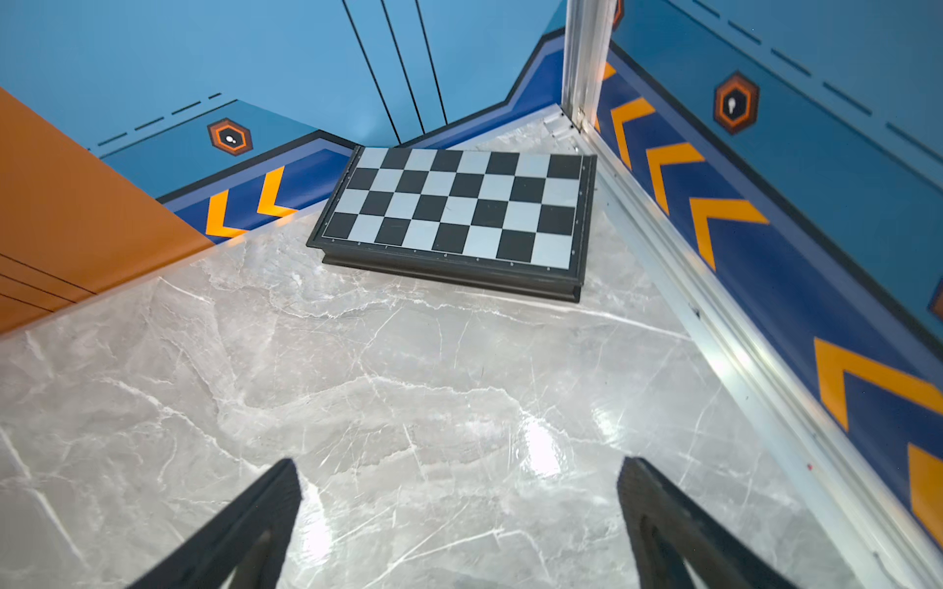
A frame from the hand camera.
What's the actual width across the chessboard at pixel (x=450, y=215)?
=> Approx. 15.8 centimetres.
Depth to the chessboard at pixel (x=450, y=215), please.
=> Approx. 37.3 centimetres.
